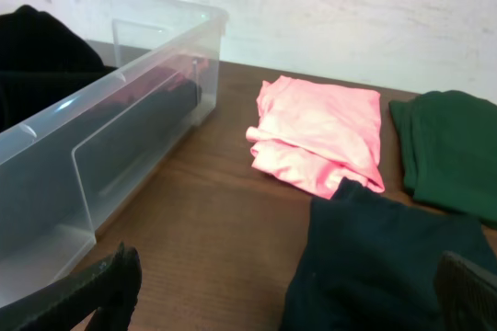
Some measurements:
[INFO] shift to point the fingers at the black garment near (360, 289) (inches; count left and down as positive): (-2.1, 4.2)
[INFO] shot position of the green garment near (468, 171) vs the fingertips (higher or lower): higher
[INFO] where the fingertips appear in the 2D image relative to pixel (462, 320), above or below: above
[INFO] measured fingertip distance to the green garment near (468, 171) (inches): 12.7
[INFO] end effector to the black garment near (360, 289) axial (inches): 3.6
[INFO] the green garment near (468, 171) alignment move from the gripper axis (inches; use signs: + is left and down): (-8.1, 3.0)
